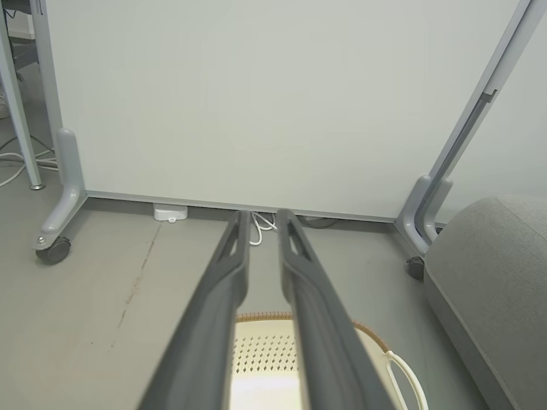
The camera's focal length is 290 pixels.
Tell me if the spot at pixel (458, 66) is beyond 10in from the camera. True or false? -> True.
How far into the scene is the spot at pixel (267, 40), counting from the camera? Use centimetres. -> 59.4cm.
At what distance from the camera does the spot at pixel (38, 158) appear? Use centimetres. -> 97.6cm.
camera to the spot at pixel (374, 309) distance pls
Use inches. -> 28.2in.
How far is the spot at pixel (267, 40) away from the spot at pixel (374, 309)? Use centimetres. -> 67.3cm.
